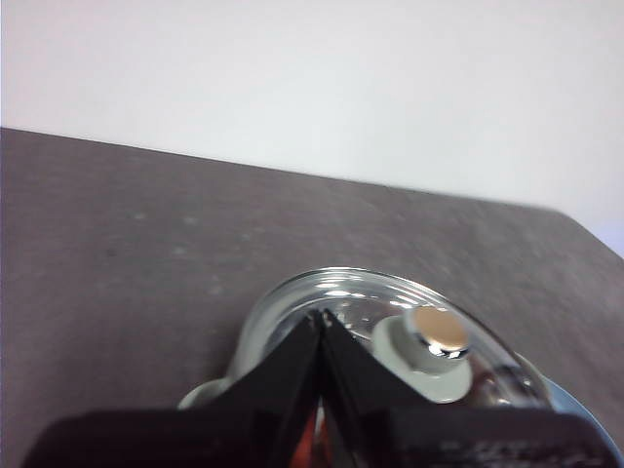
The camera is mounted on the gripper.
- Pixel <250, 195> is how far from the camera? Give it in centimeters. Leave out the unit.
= 70.8
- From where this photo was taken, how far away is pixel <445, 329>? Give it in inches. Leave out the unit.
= 10.7
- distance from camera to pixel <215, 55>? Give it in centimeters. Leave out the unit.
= 66.6
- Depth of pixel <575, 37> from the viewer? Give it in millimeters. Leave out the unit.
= 781
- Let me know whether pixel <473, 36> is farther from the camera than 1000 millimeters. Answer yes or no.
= no
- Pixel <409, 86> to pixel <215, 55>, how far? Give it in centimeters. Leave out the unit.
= 33.1
